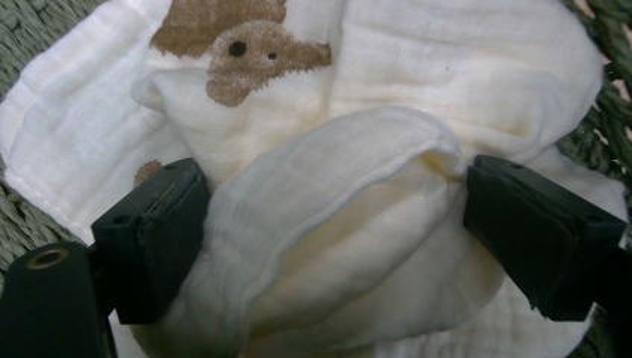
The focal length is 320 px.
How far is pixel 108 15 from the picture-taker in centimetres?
9.7

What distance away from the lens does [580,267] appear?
0.208 feet

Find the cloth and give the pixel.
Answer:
(358, 224)

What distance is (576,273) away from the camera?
64 mm

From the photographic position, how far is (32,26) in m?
0.104
